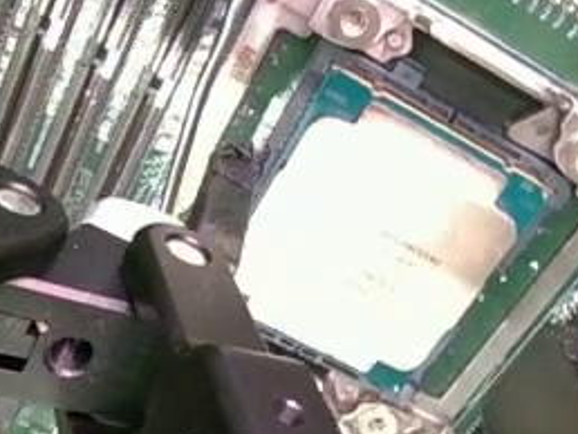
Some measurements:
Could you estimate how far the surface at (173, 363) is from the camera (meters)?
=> 0.097
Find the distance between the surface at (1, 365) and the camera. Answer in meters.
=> 0.108
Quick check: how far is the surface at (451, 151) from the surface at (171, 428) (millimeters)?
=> 81
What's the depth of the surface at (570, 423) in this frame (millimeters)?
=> 128
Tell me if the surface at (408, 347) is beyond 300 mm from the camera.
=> no
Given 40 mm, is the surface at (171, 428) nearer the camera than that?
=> no
